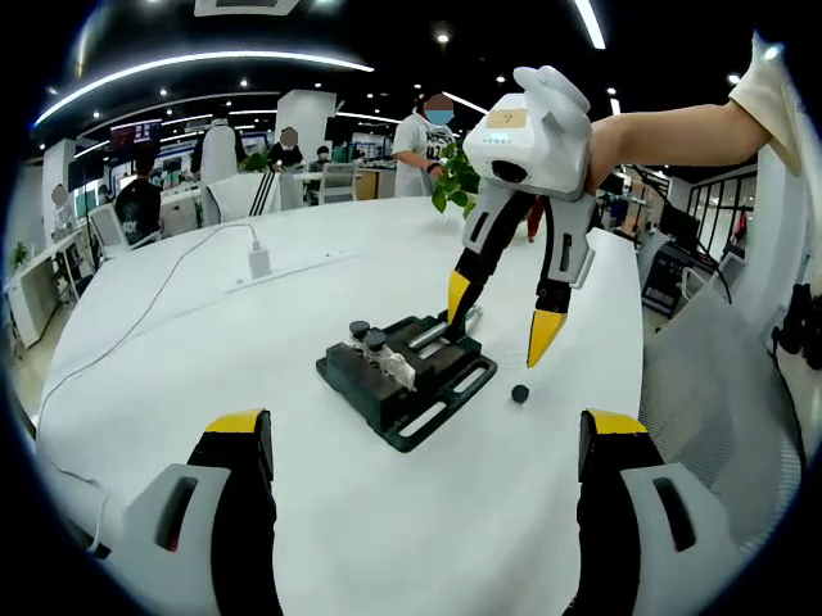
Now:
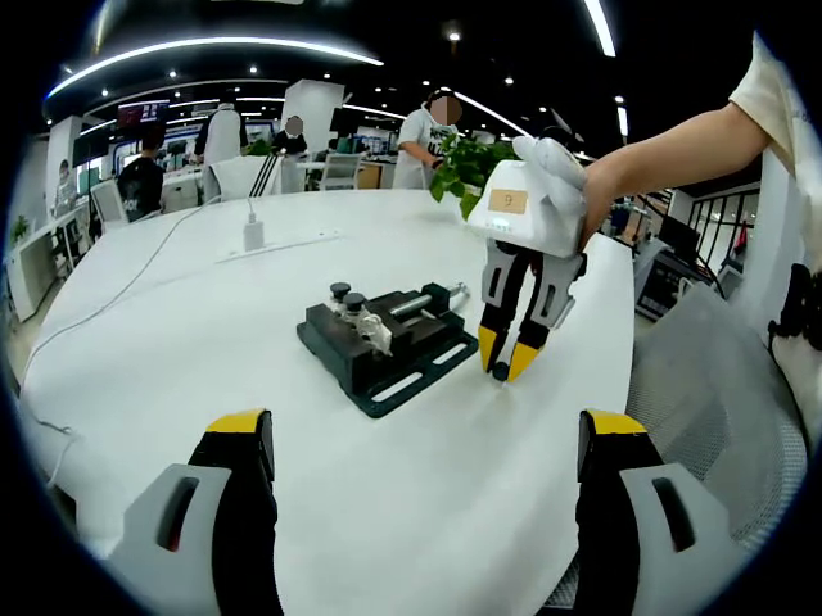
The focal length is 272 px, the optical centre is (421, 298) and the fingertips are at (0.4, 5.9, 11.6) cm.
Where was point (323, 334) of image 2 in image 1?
[347, 375]
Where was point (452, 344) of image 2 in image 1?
[471, 369]
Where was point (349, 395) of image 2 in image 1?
[378, 432]
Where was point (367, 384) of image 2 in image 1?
[394, 419]
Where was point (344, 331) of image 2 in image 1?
[370, 374]
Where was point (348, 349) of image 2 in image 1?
[375, 391]
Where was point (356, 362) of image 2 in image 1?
[384, 403]
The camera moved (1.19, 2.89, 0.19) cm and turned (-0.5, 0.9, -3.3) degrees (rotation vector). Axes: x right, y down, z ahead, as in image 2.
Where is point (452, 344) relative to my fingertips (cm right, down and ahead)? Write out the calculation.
Same point in image 1: (471, 369)
Lens distortion: too large to triangulate
Depth: about 28.3 cm
Right of the camera = (x - centre x) * depth / focal length = (452 - 421) * 28.3 / 272 = 3.2 cm
Down from the camera = (y - centre y) * depth / focal length = (344 - 298) * 28.3 / 272 = 4.8 cm
Offset = (right, down, depth) - fingertips = (3.2, 4.8, 28.3) - (0.4, 5.9, 11.6) = (2.8, -1.1, 16.7) cm
If I closed now, would that point be between the fingertips? no
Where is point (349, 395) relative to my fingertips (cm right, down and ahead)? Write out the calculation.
Same point in image 1: (378, 432)
Lens distortion: too large to triangulate
Depth: about 20.4 cm
Right of the camera: about -5.7 cm
Down from the camera: about 7.9 cm
Offset = (right, down, depth) - fingertips = (-5.7, 7.9, 20.4) - (0.4, 5.9, 11.6) = (-6.1, 2.0, 8.8) cm
If I closed now, would that point be between the fingertips? no
